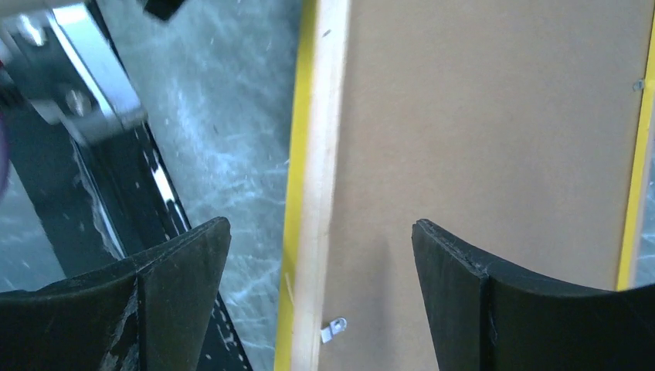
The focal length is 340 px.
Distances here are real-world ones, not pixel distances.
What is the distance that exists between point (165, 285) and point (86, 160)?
0.270 m

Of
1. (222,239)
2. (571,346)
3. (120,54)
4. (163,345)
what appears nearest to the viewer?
(571,346)

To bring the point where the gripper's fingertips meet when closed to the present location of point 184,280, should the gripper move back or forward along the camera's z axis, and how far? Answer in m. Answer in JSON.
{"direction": "back", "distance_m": 0.044}

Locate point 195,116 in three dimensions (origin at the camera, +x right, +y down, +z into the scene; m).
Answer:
(-0.124, -0.061, 0.300)

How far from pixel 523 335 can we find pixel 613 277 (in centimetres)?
33.8

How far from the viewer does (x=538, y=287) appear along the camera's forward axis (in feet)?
0.225

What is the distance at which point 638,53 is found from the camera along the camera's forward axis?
304mm

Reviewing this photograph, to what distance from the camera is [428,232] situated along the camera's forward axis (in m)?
0.125

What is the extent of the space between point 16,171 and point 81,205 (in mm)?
62

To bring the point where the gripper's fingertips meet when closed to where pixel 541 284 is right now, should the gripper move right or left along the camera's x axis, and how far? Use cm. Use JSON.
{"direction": "right", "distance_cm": 5.1}

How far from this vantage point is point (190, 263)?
0.110 m

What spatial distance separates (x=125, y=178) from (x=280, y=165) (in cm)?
14.0

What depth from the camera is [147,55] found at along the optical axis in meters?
0.296

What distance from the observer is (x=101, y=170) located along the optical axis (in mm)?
297

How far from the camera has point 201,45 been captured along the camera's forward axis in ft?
0.975

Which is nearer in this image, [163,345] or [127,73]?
[163,345]

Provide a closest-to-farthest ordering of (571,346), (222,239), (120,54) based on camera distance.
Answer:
(571,346) < (222,239) < (120,54)

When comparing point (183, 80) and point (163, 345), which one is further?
point (183, 80)

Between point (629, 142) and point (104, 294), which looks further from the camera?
point (629, 142)

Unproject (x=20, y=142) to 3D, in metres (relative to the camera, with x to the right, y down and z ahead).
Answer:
(-0.274, -0.036, 0.290)

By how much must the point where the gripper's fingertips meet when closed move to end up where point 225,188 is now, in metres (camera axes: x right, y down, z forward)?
(-0.092, -0.015, 0.156)

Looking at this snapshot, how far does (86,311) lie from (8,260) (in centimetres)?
34.1

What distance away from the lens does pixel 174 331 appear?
99mm

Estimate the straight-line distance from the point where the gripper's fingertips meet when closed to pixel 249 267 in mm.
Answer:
186

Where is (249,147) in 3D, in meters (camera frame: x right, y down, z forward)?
(-0.076, -0.033, 0.304)

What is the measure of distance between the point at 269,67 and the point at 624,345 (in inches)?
11.84

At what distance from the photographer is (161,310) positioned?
9.1cm
